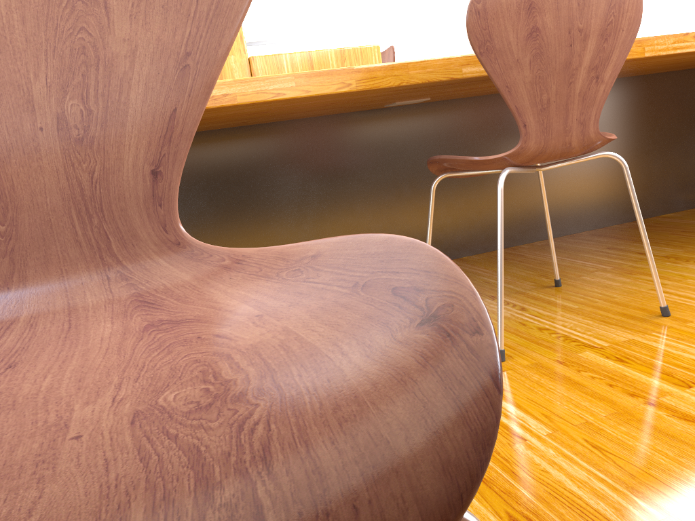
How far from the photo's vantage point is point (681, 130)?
7.89 feet

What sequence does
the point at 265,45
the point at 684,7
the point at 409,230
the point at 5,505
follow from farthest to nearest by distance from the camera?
the point at 265,45 > the point at 684,7 > the point at 409,230 > the point at 5,505

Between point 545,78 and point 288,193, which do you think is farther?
point 288,193

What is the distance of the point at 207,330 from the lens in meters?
0.32

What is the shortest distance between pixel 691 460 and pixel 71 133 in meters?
0.80

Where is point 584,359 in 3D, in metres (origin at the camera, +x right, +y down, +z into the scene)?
(0.45, 0.19, 1.13)

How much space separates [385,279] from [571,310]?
49.5 inches

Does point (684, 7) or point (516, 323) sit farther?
point (684, 7)

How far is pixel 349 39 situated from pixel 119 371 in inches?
273

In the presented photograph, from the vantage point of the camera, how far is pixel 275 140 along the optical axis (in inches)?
75.1

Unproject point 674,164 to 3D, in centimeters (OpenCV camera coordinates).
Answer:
(131, -39, 242)

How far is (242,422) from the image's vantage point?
191mm

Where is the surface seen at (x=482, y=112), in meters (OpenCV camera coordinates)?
(0.48, -0.52, 2.12)

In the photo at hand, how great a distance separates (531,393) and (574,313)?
44 centimetres

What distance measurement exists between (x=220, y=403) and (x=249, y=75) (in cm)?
202

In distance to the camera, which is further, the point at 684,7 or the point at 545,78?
the point at 684,7

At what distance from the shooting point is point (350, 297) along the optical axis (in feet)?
0.94

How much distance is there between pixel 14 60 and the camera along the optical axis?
1.25 feet

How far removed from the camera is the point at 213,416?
0.20 metres

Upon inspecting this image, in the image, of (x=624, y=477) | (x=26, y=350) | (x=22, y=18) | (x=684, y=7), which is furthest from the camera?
(x=684, y=7)

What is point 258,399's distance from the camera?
21cm

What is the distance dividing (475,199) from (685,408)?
1335mm

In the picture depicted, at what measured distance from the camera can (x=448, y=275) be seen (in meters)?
0.23
